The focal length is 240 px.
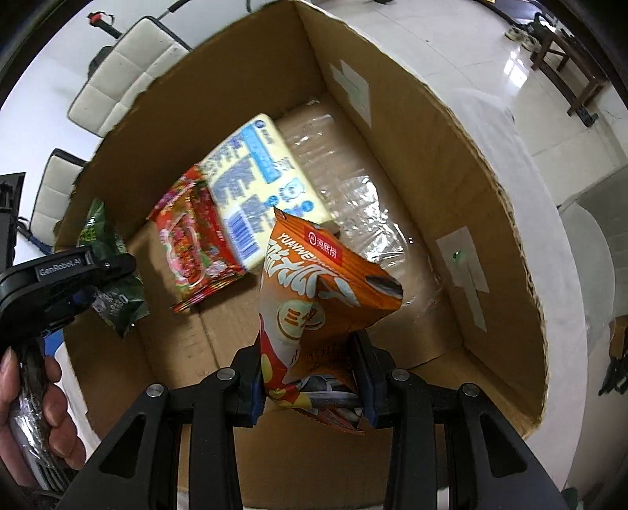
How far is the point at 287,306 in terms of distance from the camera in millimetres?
74

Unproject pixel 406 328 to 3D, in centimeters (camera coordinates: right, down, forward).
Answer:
(6.7, 4.7, 16.6)

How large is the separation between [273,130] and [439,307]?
6.84 inches

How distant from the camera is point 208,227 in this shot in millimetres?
188

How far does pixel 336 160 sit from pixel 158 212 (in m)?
0.177

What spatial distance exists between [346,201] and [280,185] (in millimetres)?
57

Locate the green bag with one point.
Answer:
(105,243)

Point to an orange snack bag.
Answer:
(314, 297)

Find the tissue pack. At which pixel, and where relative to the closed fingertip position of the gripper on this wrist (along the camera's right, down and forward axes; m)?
(258, 181), offset (-0.037, -0.089, 0.018)

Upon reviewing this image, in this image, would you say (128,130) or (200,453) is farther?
(128,130)

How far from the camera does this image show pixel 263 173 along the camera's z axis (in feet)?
0.481

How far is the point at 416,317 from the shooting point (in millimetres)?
165

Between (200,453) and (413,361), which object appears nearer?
(200,453)

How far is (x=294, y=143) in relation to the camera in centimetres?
18.9

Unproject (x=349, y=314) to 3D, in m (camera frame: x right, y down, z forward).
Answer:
(0.012, 0.018, 0.082)

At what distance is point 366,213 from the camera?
0.576 ft

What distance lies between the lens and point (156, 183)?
0.194 meters

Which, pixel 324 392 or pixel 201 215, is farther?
pixel 201 215

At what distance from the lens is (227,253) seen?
18.5 cm

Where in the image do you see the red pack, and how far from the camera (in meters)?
(192, 243), 0.188 meters

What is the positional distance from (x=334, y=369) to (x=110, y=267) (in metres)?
0.176
